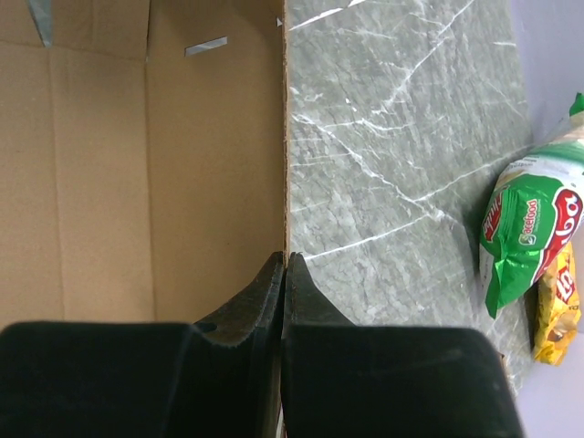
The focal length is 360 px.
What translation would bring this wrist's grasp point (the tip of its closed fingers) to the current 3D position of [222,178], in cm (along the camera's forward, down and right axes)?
(4.7, -4.0, -3.7)

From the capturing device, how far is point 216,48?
7.65 inches

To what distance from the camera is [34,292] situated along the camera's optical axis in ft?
0.60

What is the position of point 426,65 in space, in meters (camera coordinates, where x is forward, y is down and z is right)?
(0.372, -0.158, 0.133)

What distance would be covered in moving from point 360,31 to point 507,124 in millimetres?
291

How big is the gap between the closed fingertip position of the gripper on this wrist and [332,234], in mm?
160

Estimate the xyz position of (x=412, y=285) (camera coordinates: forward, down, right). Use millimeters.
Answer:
(376, 72, 120)

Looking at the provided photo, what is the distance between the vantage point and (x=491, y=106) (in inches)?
18.02

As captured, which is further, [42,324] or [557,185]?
[557,185]

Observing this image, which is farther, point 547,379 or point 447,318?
point 547,379

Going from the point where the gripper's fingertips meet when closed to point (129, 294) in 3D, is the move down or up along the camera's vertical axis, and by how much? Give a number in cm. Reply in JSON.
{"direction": "down", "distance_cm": 2.7}

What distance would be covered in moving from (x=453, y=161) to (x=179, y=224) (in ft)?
1.07

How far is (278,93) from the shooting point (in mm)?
173

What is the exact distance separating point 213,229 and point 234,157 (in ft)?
0.14

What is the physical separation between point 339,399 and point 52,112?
0.701 ft

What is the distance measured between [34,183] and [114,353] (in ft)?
0.63

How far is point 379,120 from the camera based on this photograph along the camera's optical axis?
1.094ft

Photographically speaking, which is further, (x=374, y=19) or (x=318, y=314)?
(x=374, y=19)

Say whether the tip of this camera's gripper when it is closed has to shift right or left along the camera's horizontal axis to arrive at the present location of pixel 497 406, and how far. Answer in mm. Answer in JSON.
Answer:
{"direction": "right", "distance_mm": 22}

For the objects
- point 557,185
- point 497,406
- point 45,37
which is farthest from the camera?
point 557,185

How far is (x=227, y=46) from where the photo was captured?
7.50 inches

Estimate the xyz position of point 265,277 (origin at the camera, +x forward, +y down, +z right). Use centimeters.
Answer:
(11.1, 1.9, -1.0)

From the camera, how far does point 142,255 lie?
21.6cm

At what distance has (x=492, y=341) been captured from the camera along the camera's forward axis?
0.49 meters

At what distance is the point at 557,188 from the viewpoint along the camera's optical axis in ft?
1.20

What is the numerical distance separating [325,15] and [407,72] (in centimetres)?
11.0

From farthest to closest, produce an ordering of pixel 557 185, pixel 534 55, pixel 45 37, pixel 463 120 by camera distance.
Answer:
pixel 534 55 → pixel 463 120 → pixel 557 185 → pixel 45 37
